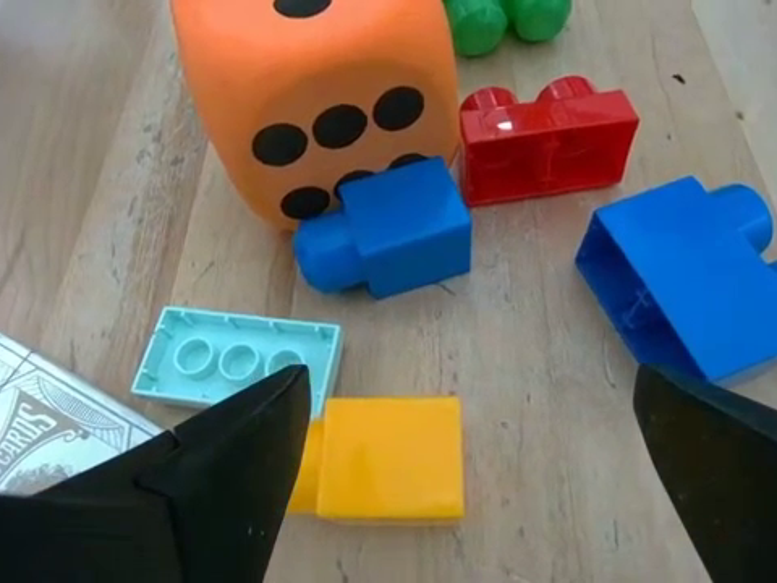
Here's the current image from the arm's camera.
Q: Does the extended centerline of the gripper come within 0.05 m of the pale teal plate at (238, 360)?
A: nope
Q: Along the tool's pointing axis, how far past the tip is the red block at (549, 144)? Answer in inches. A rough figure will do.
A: 4 in
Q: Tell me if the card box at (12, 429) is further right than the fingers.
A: nope
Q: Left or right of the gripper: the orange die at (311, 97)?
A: left
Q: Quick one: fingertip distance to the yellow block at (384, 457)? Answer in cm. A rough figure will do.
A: 4 cm
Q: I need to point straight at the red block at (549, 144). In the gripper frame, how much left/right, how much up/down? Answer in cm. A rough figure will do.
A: 4 cm to the right; 4 cm up
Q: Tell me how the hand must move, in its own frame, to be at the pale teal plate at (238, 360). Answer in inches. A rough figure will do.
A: 3 in to the left; 1 in down; 2 in forward
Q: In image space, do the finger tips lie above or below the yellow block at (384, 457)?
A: above
